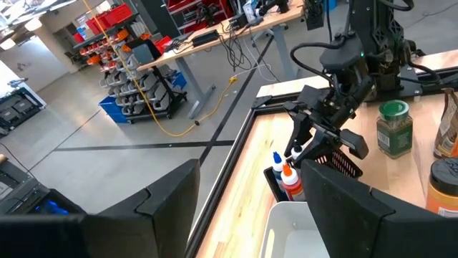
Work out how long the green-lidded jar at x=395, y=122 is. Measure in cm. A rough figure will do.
around 11 centimeters
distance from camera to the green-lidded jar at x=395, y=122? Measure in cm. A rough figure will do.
around 40 centimeters
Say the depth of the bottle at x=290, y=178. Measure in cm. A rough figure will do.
around 40 centimeters
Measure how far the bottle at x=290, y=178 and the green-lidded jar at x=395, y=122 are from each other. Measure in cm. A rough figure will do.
around 21 centimeters
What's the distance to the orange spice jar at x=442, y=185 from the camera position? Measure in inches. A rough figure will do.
around 11 inches
